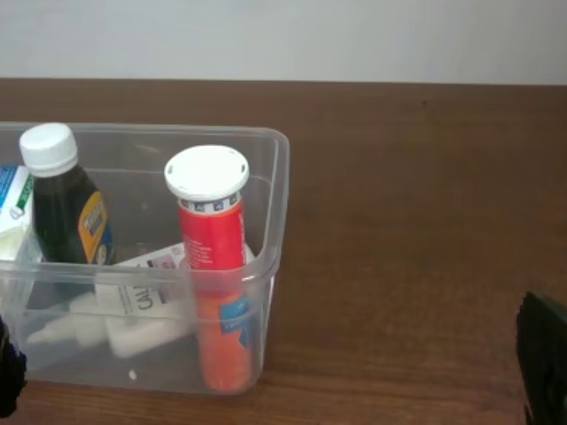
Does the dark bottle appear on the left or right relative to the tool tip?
left

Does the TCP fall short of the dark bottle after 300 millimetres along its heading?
no

